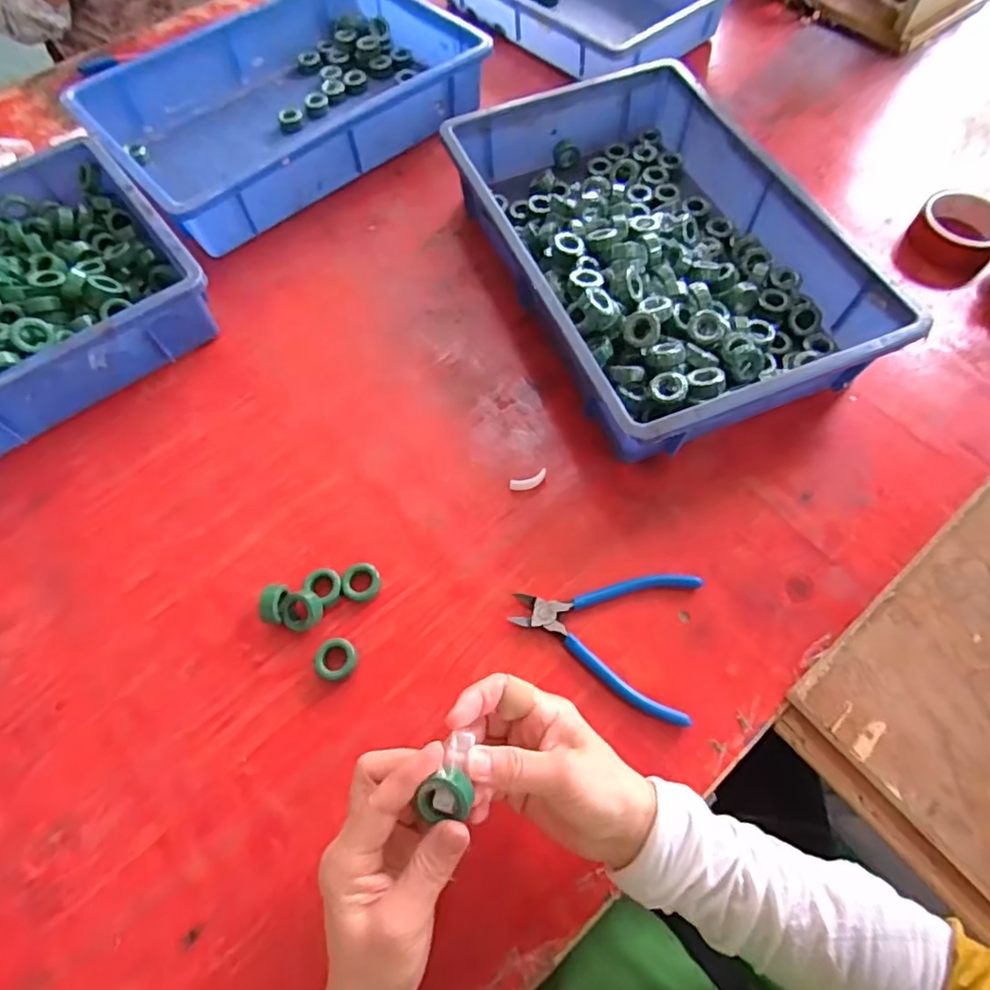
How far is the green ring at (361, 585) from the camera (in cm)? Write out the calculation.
Endpoints: (361, 562), (361, 603)
Real size: about 3.3 cm
Apparent size = 603 - 562 = 41 px
Focal length: about 570 px
Depth = focal length * real size / apparent size = 570 * 3.3 / 41 = 45.9 cm
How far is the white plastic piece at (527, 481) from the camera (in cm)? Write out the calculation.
Endpoints: (509, 489), (546, 475)
Real size: about 3.5 cm
Apparent size = sqrt((546 - 509)^2 + (489 - 475)^2) = 40 px
Depth = focal length * real size / apparent size = 570 * 3.5 / 40 = 49.9 cm
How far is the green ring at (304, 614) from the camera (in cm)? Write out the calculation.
Endpoints: (279, 611), (323, 611)
Real size: about 3.5 cm
Apparent size = 323 - 279 = 44 px
Depth = focal length * real size / apparent size = 570 * 3.5 / 44 = 45.3 cm
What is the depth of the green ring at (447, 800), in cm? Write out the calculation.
Endpoints: (413, 799), (474, 798)
Real size: about 3.3 cm
Apparent size = sqrt((474 - 413)^2 + (799 - 798)^2) = 61 px
Depth = focal length * real size / apparent size = 570 * 3.3 / 61 = 30.8 cm
